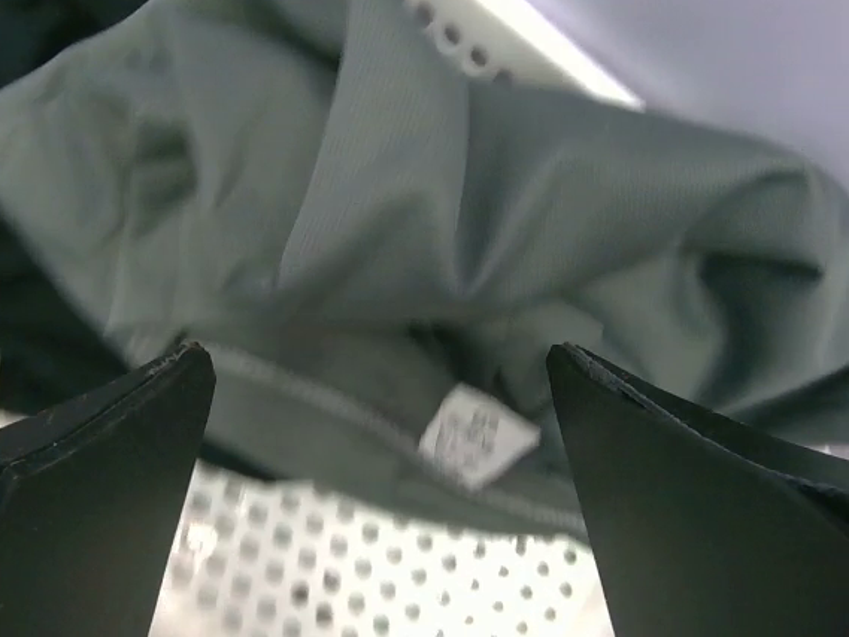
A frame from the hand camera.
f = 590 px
Is the gripper to the left of the white label @ (472, 439) in the image?
yes

Distance from the jaw tips to the cloth @ (339, 223) along the approach axis in centimetres? Roughly is fine.
1

What's the distance from my viewpoint to the white label @ (472, 439) in centimetres? Roughly is fine.
16

Does the hand's line of travel pass the cloth @ (339, 223) at a distance of 5 cm or less?
yes

